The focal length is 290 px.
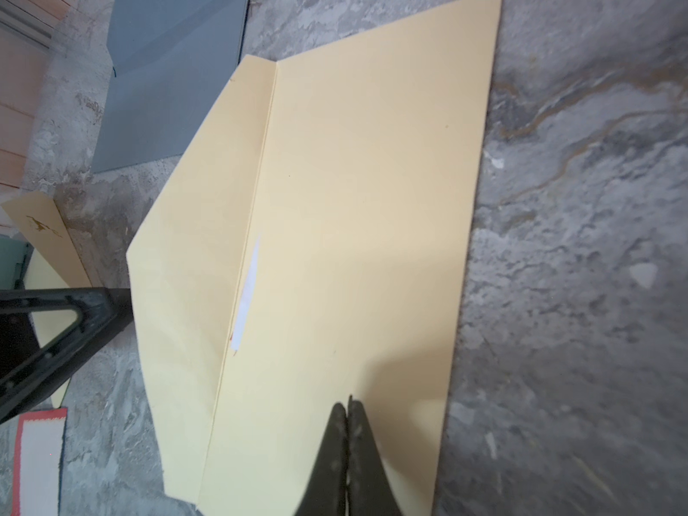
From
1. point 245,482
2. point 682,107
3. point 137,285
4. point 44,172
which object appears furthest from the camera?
point 44,172

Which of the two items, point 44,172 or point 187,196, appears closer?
point 187,196

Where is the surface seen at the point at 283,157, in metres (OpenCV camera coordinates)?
(-0.031, -0.047, 0.145)

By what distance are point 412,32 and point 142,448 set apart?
26.2 centimetres

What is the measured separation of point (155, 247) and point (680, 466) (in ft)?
0.674

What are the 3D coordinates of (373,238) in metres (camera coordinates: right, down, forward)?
(0.012, -0.007, 0.113)

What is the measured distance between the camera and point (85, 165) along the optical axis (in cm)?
32.2

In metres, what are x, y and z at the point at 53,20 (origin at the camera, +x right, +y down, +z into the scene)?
(-0.513, -0.392, 0.514)

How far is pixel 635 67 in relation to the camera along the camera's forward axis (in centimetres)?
8.0

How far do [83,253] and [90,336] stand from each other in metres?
0.201

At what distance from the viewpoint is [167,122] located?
0.226m

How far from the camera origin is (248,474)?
13.1 cm

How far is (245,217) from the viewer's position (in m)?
0.151

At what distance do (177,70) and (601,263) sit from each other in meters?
0.289

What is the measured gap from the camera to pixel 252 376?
0.446 feet

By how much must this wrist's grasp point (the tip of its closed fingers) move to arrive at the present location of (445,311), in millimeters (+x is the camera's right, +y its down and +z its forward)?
(32, -33, 2)

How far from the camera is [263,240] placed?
0.143 meters

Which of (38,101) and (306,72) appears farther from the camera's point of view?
(38,101)

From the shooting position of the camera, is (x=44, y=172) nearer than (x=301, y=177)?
No

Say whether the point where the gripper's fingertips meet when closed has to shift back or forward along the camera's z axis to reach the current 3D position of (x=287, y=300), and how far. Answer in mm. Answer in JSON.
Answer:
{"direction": "forward", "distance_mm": 35}

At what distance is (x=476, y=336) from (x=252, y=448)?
108mm

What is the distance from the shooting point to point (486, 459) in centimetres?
8.7

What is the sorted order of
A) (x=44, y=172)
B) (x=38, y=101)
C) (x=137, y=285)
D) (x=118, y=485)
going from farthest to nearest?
1. (x=38, y=101)
2. (x=44, y=172)
3. (x=118, y=485)
4. (x=137, y=285)

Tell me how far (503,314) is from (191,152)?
0.166 meters

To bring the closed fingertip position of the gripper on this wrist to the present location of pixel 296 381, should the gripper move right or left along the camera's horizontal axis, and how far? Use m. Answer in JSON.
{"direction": "left", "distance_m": 0.023}

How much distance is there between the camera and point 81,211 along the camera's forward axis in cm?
30.9

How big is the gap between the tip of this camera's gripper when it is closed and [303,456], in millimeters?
39
